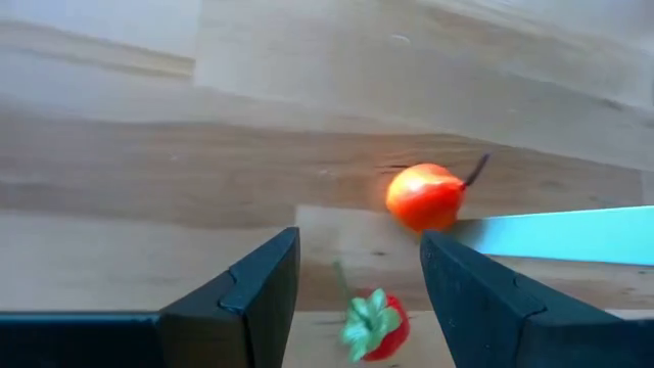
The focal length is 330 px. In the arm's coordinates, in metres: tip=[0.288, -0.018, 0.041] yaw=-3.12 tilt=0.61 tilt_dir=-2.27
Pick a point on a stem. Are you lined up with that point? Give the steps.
Stem: pixel (482, 162)
Where the gripper would land if lowered straight down: (318, 239)
Offset right in the picture ~ 0.091 m
Offset up in the picture ~ 0.038 m
Picture right, in the arm's axes = (cos(yaw), sin(yaw)) = (cos(-3.12), sin(-3.12)) = (-1.000, -0.022)
Picture up, in the arm's axes = (-sin(yaw), cos(yaw)) = (0.022, -1.000)
Move = offset right * picture right + offset up * picture up = 0.091 * (-1.000, -0.022) + 0.038 * (0.022, -1.000) = (-0.090, -0.040) m
New position = tip + move = (0.288, -0.018) + (-0.090, -0.040) = (0.198, -0.058) m
Length of the move = sqrt((-0.090)**2 + (-0.040)**2) = 0.098 m
Lined up (within 0.02 m)? 0.098 >= 0.02, so no
